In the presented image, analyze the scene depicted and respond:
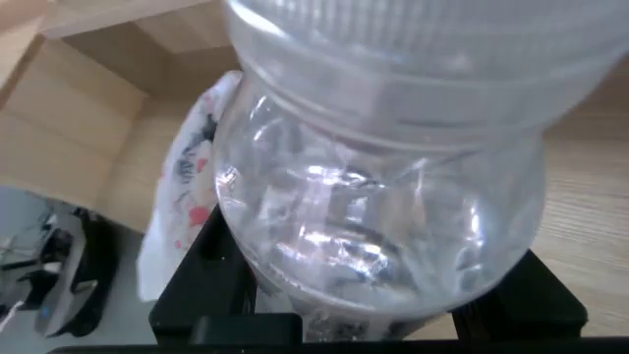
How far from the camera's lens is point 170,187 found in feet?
1.597

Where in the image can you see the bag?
(187, 168)

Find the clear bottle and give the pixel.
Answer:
(382, 197)

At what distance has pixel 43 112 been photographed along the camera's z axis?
673 millimetres

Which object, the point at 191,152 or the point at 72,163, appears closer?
the point at 191,152

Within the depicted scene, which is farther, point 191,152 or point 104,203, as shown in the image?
point 104,203

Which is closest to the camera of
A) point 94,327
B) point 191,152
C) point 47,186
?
point 191,152

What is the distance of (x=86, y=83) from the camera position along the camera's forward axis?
71.3cm

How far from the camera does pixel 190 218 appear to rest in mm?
474

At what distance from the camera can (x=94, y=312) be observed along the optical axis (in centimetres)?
138.8

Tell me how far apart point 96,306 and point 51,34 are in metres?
1.225

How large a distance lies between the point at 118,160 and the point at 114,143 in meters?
0.056

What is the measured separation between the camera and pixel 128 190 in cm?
69.8

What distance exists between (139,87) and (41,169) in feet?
0.916

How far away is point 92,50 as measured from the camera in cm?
70.5

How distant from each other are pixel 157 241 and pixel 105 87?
46.4 cm

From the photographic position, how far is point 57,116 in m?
0.692

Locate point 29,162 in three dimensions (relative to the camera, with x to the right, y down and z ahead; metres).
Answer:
(-0.601, -0.029, 0.674)

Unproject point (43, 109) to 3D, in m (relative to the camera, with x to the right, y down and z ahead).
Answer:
(-0.570, -0.141, 0.672)
